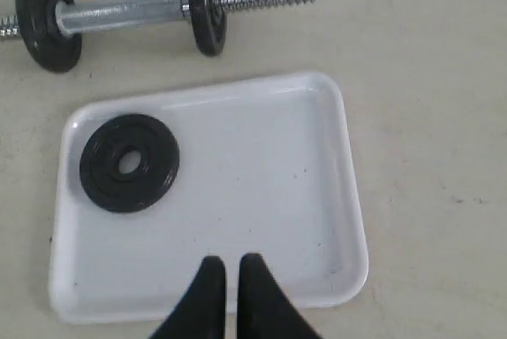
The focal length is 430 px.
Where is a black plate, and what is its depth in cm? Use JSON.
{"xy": [130, 161], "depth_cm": 40.7}
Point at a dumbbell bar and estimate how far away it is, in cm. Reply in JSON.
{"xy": [121, 12], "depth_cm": 40.8}
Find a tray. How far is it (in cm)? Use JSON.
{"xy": [261, 179], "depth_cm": 38.1}
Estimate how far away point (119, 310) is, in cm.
36.3
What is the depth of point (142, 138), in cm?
40.2
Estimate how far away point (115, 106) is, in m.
0.430
